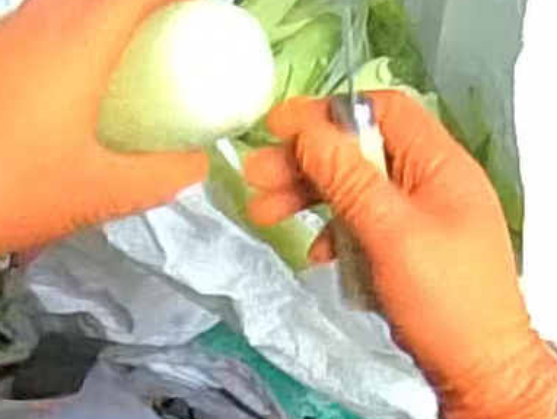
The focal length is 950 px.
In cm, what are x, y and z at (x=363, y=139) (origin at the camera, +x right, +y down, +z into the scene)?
(3.5, -2.9, 39.2)

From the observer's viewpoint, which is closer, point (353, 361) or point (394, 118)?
point (394, 118)

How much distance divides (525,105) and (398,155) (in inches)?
11.38

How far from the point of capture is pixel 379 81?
82.9cm

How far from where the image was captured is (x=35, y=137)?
359 millimetres

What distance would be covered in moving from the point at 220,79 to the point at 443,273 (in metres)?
0.116

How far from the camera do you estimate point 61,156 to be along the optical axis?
36.6cm

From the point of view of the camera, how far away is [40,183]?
1.192 feet

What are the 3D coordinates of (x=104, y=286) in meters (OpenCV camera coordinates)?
(-0.156, 0.068, 0.847)

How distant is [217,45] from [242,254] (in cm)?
23.3

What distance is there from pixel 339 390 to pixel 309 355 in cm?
2.8

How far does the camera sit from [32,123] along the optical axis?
35.9 cm

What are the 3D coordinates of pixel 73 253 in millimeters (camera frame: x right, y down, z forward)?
(-175, 37, 805)

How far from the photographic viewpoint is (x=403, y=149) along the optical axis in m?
0.395

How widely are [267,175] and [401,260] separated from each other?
0.241ft

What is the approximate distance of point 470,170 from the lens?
39.2 centimetres

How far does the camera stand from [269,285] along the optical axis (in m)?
0.607

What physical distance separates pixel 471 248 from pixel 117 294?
527 millimetres

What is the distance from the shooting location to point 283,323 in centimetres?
61.2
